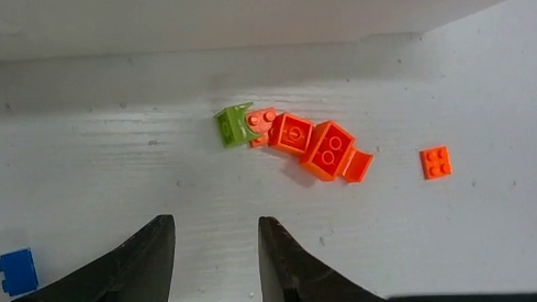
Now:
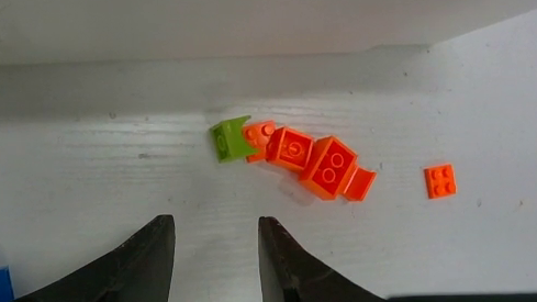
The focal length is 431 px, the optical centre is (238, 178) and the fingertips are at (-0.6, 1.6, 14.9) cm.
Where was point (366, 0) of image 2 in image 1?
out of view
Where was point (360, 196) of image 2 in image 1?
[359, 177]
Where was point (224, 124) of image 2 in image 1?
[228, 111]
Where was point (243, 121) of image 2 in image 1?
[245, 108]
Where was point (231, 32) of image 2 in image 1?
[232, 23]
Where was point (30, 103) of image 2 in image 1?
[46, 95]
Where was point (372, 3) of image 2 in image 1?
out of view
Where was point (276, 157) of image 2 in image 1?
[277, 142]
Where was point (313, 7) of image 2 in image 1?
out of view
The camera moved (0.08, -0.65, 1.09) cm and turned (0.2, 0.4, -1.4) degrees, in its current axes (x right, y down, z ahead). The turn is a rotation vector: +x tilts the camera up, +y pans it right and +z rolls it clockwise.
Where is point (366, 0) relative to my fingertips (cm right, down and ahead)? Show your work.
Same point in image 1: out of view, so can't triangulate
Estimated depth ≈ 13.3 cm
Right of the camera = (x − centre x) × depth / focal length = (366 − 238) × 13.3 / 431 = 3.9 cm
Down from the camera = (y − centre y) × depth / focal length = (0 − 178) × 13.3 / 431 = -5.5 cm
Offset = (right, down, depth) − fingertips = (3.9, -5.5, 13.3) − (-0.6, 1.6, 14.9) = (4.5, -7.1, -1.6) cm
Is that point where the fingertips would close? no
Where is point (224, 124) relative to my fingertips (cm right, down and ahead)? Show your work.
Same point in image 1: (228, 111)
Lens distortion: small
With the camera's turn undone = (228, 111) rotated by (-0.2, -0.4, 1.4) degrees = (227, 112)
Disparity in y = 112 − 124 = -12 px
Pixels from centre = 112 − 178 = -66 px
Depth = (focal length × move down − pixels from centre × move ahead) / disparity = (431 × (-0.65) − (-66) × 1.09) / (-12) = (-280.15 − (-71.94)) / (-12) = -208.21 / (-12) = 17.4 cm
Right of the camera = (x − centre x) × depth / focal length = (224 − 238) × 17.4 / 431 = -0.6 cm
Down from the camera = (y − centre y) × depth / focal length = (124 − 178) × 17.4 / 431 = -2.2 cm
Offset = (right, down, depth) − fingertips = (-0.6, -2.2, 17.4) − (-0.6, 1.6, 14.9) = (0.0, -3.8, 2.5) cm
Is that point where the fingertips would close? no
